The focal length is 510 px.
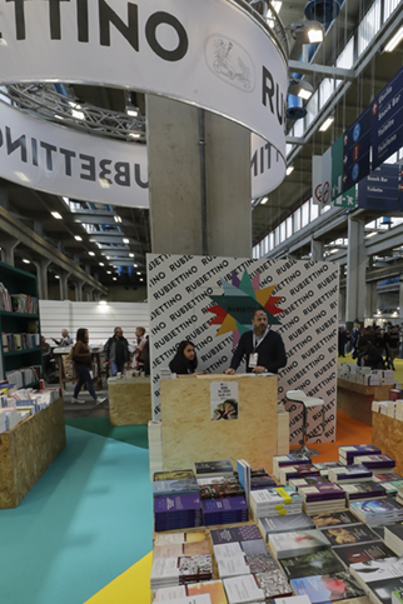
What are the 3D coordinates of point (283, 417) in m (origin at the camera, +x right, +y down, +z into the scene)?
(0.76, 1.08, 4.45)

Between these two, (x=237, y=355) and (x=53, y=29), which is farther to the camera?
(x=237, y=355)

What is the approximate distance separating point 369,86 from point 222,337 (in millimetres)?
9850

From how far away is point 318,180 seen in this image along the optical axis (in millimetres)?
9821

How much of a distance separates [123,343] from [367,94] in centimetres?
884

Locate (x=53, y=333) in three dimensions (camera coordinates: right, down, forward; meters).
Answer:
(-4.64, 1.30, 17.55)

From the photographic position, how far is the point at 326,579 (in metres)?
1.52

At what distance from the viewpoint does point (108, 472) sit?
5.67 meters

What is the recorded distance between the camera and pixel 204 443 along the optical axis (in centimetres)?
426

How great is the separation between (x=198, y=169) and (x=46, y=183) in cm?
158

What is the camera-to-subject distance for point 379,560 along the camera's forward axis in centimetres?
157

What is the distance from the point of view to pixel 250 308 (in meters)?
6.00

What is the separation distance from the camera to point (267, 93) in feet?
10.6

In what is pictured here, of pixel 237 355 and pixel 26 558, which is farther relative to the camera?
pixel 237 355

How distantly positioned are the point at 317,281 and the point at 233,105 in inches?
153

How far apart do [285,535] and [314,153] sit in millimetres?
17145

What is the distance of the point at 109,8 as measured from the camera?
2.77 metres

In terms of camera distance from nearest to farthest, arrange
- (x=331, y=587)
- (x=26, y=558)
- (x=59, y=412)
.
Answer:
(x=331, y=587)
(x=26, y=558)
(x=59, y=412)

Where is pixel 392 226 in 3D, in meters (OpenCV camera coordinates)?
(7.26, -2.60, 19.00)

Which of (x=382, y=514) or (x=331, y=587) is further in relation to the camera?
(x=382, y=514)

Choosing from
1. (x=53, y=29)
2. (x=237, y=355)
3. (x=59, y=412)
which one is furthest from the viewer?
(x=59, y=412)

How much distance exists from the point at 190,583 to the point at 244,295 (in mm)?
4463

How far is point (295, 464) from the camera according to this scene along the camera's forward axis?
2.64 metres
